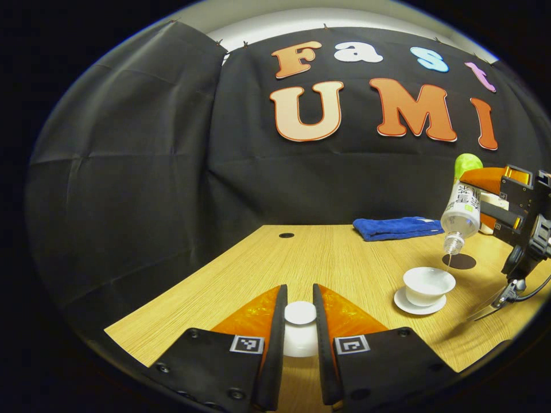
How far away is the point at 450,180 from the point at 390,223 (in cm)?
38.9

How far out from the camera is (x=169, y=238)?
562 mm

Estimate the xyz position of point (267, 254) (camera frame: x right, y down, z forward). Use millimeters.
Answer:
(-26, 155, 502)

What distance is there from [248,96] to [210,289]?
909 millimetres

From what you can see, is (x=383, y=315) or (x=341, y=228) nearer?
(x=383, y=315)

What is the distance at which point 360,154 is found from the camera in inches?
25.52

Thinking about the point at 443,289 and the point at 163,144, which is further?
the point at 163,144

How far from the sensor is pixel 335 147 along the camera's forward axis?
67.7cm

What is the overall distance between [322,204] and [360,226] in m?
0.20

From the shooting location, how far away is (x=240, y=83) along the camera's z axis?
2.421 feet

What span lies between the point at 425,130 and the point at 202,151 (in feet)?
3.15

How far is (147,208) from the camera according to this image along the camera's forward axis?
498 mm

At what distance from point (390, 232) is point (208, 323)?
583 mm

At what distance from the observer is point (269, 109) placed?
0.74 metres

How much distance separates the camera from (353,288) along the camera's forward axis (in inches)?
11.53

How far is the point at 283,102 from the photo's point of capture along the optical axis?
2.333 ft

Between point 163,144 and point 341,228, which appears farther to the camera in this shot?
point 341,228

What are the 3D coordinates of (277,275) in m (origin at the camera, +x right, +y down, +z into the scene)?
(0.001, 0.171, 0.380)

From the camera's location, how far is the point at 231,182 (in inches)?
32.80

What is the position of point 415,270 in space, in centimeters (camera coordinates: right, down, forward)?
(22.9, 12.2, 22.2)

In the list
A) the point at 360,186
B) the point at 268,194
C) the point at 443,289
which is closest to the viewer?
the point at 443,289

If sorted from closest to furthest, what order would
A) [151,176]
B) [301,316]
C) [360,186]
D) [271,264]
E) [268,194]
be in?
[301,316] < [271,264] < [151,176] < [360,186] < [268,194]

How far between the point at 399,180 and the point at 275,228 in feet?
1.88
